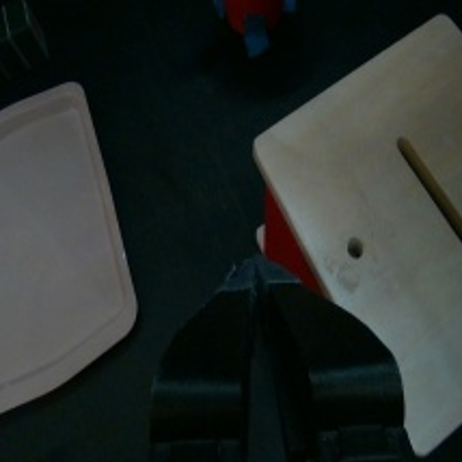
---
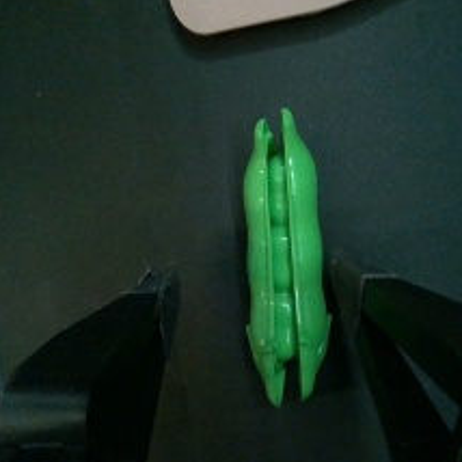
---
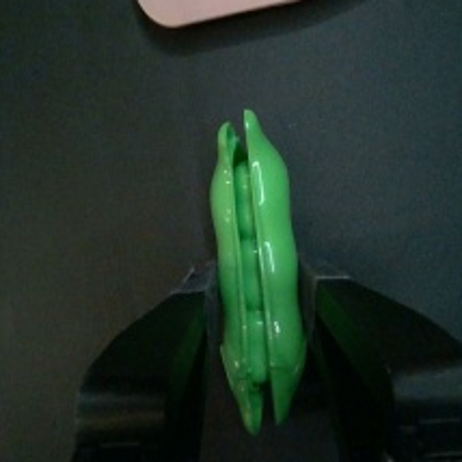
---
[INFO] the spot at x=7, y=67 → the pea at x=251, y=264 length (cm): 14.9
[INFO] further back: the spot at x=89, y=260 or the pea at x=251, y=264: spot at x=89, y=260
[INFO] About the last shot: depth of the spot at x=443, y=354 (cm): 7.2
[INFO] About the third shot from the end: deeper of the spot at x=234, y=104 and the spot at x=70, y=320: spot at x=234, y=104
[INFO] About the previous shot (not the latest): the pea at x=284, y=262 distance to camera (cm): 14.1
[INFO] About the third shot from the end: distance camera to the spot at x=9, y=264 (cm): 30.1
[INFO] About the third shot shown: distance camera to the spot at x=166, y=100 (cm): 16.2
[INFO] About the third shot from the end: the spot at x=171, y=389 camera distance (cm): 7.1
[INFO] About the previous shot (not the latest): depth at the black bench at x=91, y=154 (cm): 18.9
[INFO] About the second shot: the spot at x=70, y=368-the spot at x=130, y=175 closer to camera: spot at x=70, y=368
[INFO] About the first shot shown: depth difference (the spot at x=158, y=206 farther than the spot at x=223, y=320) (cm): 21.4
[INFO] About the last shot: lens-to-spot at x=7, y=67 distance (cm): 17.6
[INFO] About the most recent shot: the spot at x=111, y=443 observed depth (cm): 7.0
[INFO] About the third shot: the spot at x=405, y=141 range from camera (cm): 14.4
